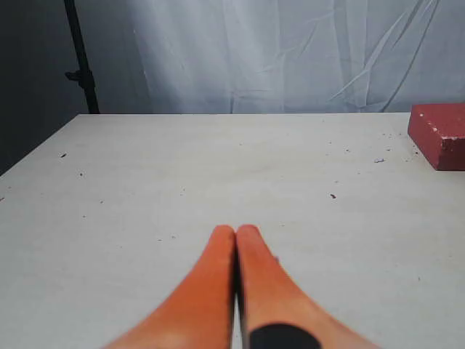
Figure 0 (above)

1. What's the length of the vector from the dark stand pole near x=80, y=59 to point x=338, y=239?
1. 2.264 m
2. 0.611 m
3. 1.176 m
2
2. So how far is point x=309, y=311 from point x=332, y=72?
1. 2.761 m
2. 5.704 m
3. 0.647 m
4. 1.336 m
3
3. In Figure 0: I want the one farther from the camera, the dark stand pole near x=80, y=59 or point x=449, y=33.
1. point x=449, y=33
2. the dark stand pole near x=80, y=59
2
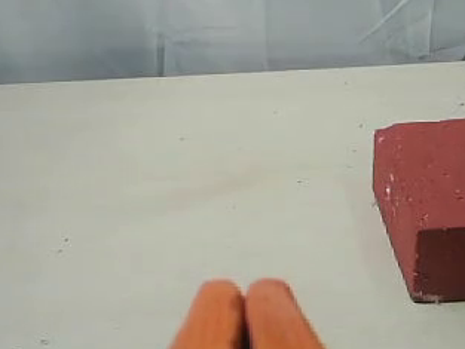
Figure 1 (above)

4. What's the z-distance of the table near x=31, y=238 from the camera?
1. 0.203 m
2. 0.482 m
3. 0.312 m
2
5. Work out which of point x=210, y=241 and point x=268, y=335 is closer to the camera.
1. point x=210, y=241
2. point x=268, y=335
2
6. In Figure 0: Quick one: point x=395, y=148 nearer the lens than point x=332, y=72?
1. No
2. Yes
2
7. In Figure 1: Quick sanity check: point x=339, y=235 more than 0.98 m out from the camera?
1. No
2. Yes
1
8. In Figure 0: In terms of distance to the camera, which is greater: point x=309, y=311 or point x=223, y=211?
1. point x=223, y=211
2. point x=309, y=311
1
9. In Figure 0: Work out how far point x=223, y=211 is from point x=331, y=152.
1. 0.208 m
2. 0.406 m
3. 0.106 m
1
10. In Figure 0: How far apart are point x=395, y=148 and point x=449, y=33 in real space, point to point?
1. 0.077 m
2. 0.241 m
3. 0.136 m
2
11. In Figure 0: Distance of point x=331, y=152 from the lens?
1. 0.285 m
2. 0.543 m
2
